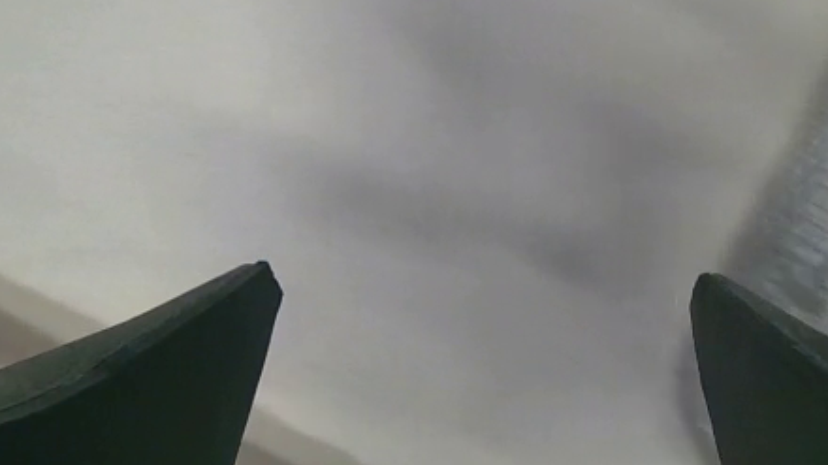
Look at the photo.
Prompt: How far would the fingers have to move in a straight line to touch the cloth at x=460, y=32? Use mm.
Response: 91 mm

